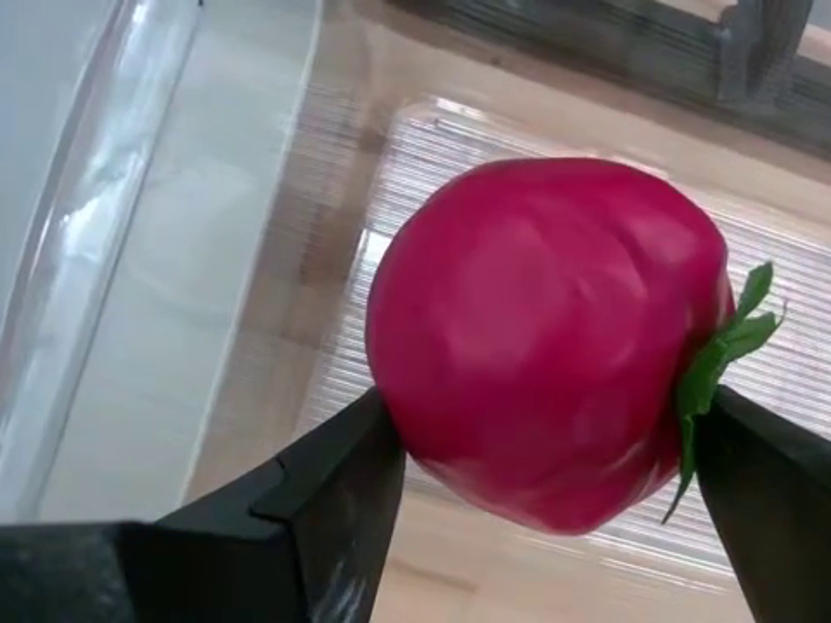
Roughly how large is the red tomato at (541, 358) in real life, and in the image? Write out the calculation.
Physical size ≈ 5.9 cm
Opposite edges: (462, 497), (648, 173)
Size in pixels = √((648 - 462)² + (497 - 173)²) = 374 px
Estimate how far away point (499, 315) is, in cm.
7.9
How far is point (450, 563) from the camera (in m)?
0.179
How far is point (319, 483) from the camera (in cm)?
6.7
